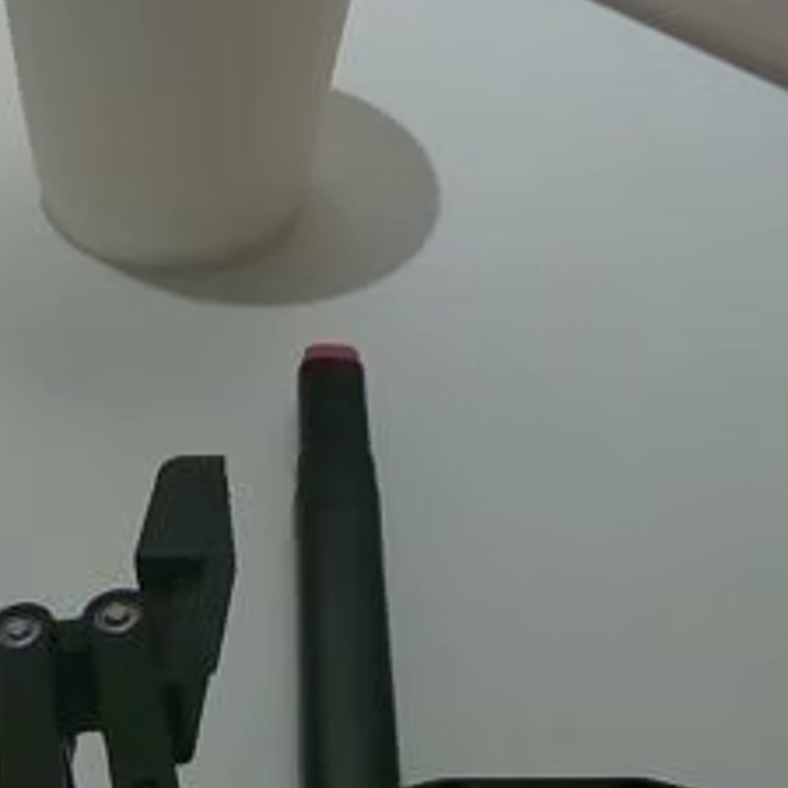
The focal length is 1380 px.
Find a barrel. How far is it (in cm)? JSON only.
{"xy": [341, 593], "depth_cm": 23.9}
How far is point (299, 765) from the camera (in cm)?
22.5
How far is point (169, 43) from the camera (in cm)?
26.9
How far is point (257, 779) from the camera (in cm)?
22.4
